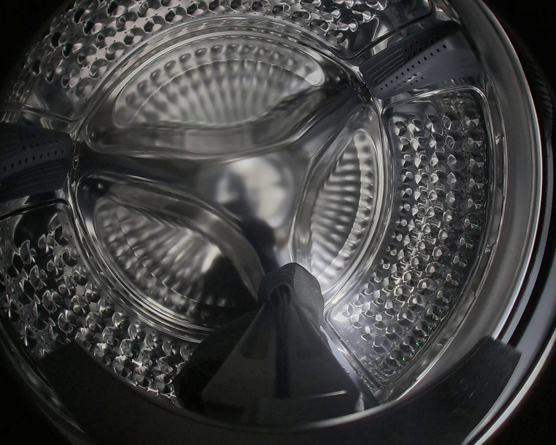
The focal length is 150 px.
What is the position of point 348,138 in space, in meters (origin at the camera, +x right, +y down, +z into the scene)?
(0.103, -0.121, 0.188)

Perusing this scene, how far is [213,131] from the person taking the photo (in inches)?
5.20

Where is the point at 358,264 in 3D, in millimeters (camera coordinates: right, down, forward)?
(157, 83, 266)

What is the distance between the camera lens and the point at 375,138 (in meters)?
0.212

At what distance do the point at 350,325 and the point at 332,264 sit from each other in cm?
11.8

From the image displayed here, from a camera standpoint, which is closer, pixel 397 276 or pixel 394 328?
pixel 394 328

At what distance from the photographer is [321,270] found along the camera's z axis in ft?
0.784

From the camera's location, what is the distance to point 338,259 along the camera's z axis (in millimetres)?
255

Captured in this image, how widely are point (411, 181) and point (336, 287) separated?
0.235m

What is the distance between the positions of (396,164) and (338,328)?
31.4 cm

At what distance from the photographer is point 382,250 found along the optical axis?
24.4cm

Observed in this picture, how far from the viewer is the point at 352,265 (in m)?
0.268

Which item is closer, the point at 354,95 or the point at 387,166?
the point at 354,95

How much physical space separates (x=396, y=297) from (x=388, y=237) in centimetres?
10.9

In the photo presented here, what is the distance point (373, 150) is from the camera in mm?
224

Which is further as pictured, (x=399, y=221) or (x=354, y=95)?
(x=399, y=221)

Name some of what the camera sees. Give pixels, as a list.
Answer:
- washing machine drum (243, 174)

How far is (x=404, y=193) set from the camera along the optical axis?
21.2 centimetres
